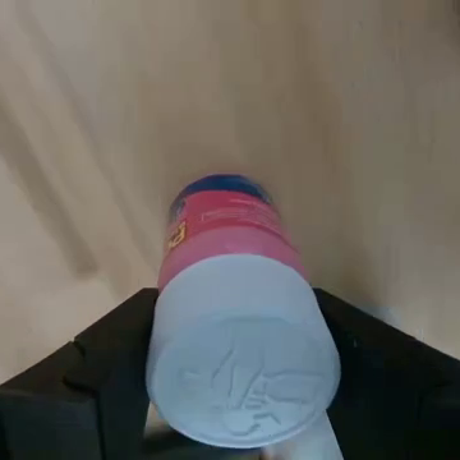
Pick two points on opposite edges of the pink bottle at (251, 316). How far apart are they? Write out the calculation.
True size ~ 3.3 cm
Opposite edges: (155, 316), (323, 316)
Size in the image = 323 - 155 = 168 px
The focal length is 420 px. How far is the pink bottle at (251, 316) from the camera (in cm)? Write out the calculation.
Depth = focal length * true size / size in the image = 420 * 3.3 / 168 = 8.2 cm
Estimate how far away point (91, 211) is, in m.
0.198
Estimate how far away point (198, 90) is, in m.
0.132
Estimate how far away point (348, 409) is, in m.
0.082
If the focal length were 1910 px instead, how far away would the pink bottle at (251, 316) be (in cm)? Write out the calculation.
Depth = focal length * true size / size in the image = 1910 * 3.3 / 168 = 37.5 cm
